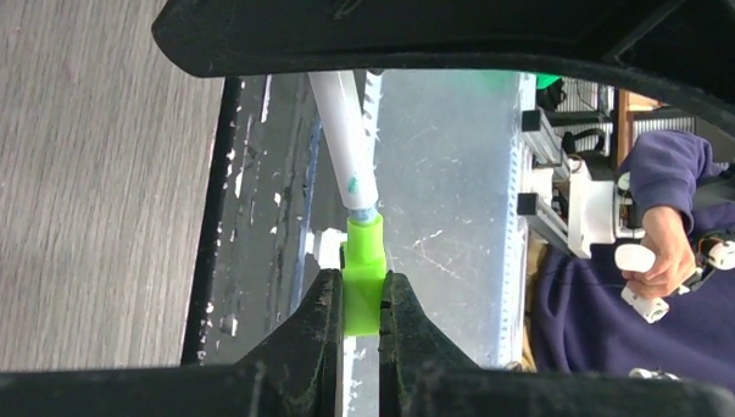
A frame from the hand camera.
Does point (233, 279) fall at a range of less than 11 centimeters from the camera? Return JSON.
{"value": false}
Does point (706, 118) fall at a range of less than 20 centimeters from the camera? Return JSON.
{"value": true}
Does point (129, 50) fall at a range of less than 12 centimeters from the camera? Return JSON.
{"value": false}
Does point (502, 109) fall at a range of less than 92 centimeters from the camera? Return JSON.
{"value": true}
